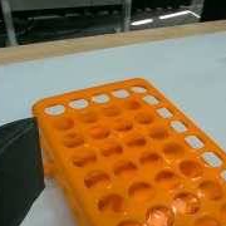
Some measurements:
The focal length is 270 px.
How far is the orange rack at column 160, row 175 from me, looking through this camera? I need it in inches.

Approx. 8 in.

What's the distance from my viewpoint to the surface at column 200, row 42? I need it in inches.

Approx. 20 in.

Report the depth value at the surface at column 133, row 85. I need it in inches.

Approx. 12 in.

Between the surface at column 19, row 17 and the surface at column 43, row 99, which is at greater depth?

The surface at column 19, row 17.

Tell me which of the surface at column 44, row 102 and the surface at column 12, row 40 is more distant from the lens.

The surface at column 12, row 40.

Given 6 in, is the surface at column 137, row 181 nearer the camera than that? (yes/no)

No.

